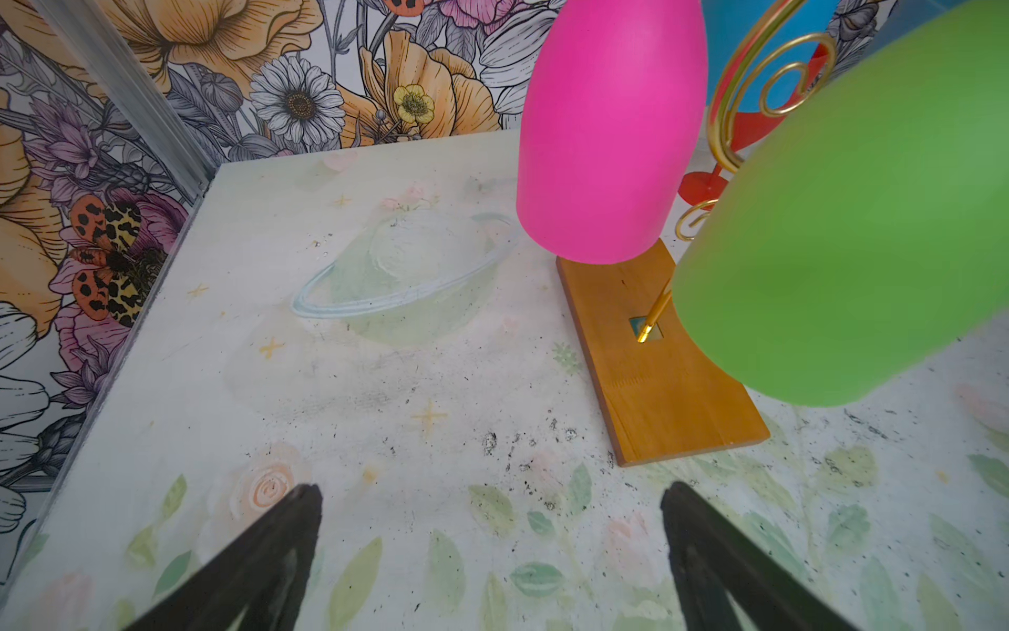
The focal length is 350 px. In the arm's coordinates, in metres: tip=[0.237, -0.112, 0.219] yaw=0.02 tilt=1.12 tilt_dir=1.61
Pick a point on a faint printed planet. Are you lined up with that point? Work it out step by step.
Faint printed planet: at (398, 279)
Going straight down, the gripper lands at: (498, 565)
Gap right in the image ~ -0.111 m
Gap up in the image ~ 0.257 m
Image right, in the arm's axes = (cos(yaw), sin(yaw)) = (cos(0.02), sin(0.02)) = (1.000, 0.020)
Image up, in the arm's axes = (-sin(yaw), cos(yaw)) = (-0.020, 1.000)
Move = gap right * image right + gap up * image up = -0.111 * (1.000, 0.020) + 0.257 * (-0.020, 1.000) = (-0.116, 0.255) m
Target = tip + move = (0.237, -0.112) + (-0.116, 0.255) = (0.121, 0.143) m
Distance to move = sqrt((-0.116)**2 + 0.255**2) = 0.280 m
Lined up (within 0.02 m)? 0.280 >= 0.02, so no
